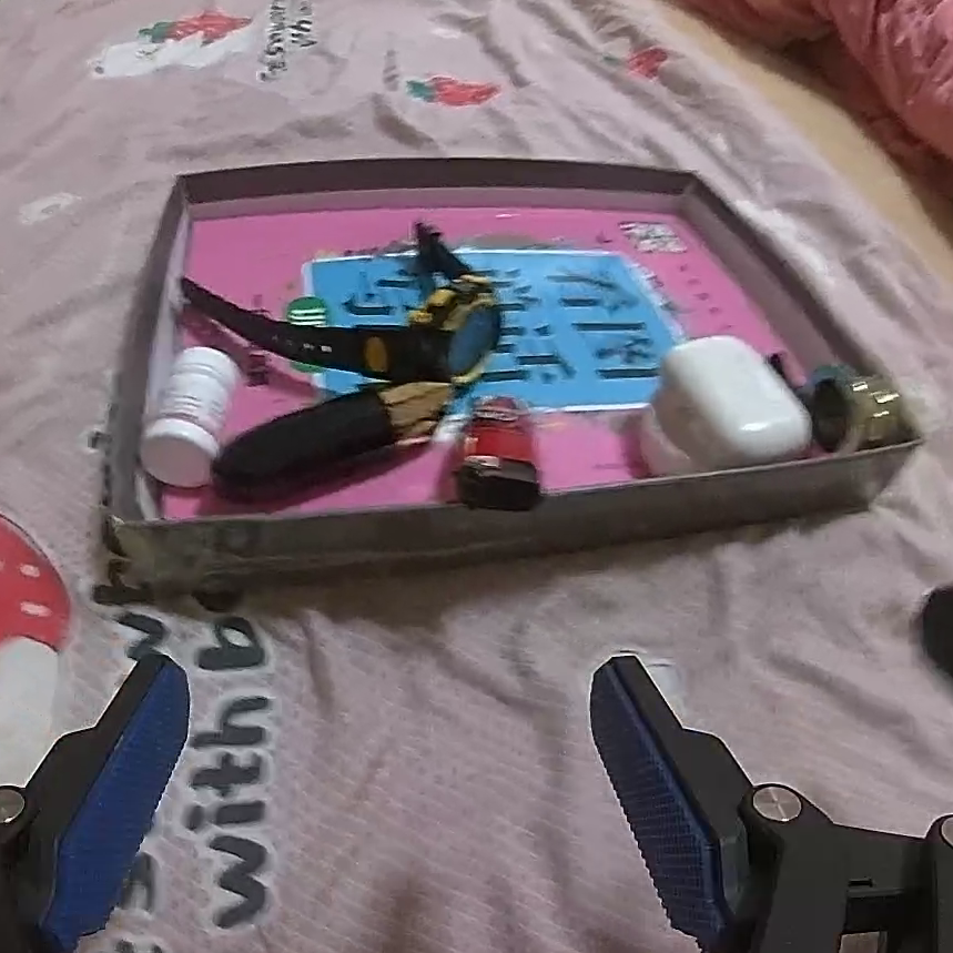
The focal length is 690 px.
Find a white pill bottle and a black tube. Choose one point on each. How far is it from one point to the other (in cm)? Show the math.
White pill bottle: at (184, 417), depth: about 21.6 cm
Black tube: at (320, 429), depth: about 22.2 cm
Difference across the image: about 4.4 cm
Depth difference = 22.2 - 21.6 = 0.6 cm
Straight-line distance = sqrt(difference across the image^2 + depth difference^2) = sqrt(4.4^2 + 0.6^2) = 4.4 cm
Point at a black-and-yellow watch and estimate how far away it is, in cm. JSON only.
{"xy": [407, 336], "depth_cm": 23.8}
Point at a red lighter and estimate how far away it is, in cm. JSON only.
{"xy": [503, 456], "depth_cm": 19.3}
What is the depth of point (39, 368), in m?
0.263
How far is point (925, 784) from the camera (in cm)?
17.6
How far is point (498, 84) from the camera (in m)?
0.479
